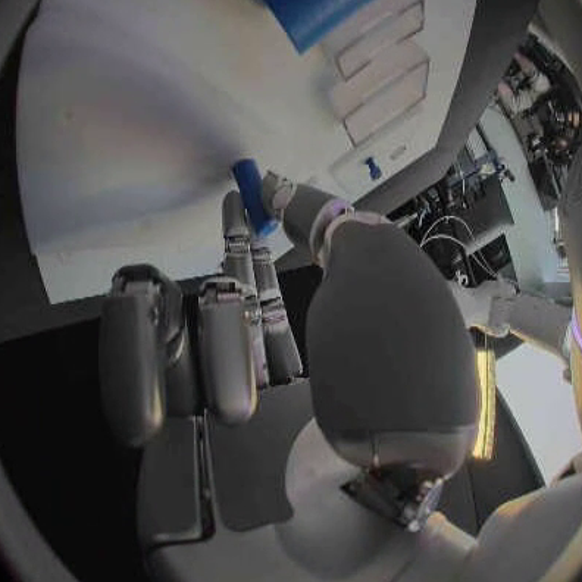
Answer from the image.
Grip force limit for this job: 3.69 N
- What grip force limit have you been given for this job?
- The grip force limit is 3.69 N.
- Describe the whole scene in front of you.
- A grey robotic hand is holding a small blue cylinder between its thumb and fingertips, over a pale surface. Another small blue piece and some rectangular outlines are on the surface, and part of a larger blue object shows at the top edge. Dark equipment and cables fill the background on the right.
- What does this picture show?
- It shows a grey robotic hand pinching a small blue cylinder above a pale work surface, with cluttered equipment off to the right.
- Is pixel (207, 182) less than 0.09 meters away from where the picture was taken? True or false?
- False.
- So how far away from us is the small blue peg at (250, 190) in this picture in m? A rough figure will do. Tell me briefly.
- Approximately 0.11 meters.
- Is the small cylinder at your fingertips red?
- No, it's blue.
